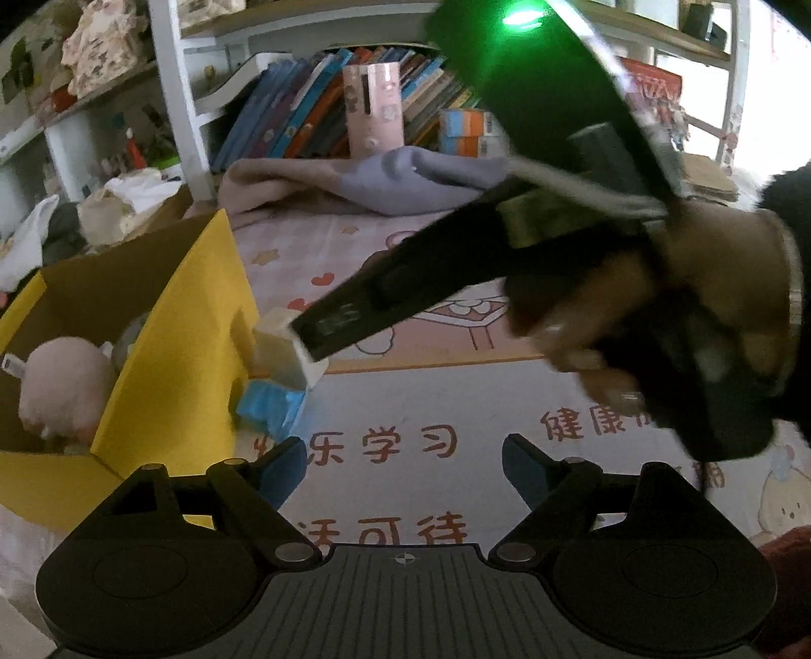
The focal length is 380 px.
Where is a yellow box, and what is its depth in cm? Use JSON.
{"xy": [172, 330], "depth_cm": 17.7}
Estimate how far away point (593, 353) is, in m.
0.11
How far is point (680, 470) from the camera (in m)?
0.20
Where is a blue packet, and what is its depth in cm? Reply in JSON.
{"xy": [269, 407], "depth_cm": 23.9}
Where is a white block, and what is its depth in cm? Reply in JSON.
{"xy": [284, 350], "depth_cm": 24.8}
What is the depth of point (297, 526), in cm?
20.1
